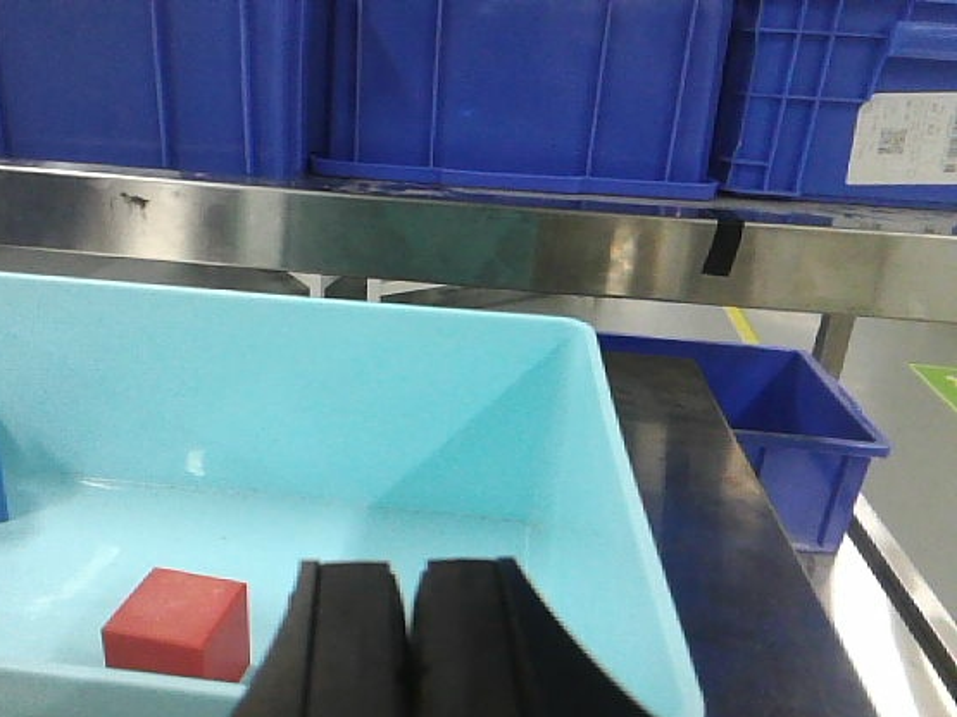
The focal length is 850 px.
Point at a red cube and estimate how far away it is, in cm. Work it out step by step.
Pixel: (176, 626)
Edge pixels: (113, 614), (248, 631)
Size in the image = sqrt((248 - 113)^2 + (631 - 614)^2) = 136 px
Real size: about 4.6 cm
Distance from the camera = focal length * real size / size in the image = 850 * 4.6 / 136 = 28.7 cm
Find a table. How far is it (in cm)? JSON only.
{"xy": [716, 588], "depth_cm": 37.1}
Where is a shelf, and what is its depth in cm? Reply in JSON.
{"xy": [457, 233], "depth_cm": 57.7}
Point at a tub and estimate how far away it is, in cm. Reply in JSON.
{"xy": [373, 416], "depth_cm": 38.3}
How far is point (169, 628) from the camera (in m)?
0.27
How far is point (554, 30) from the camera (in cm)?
69.9
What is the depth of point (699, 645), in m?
0.33
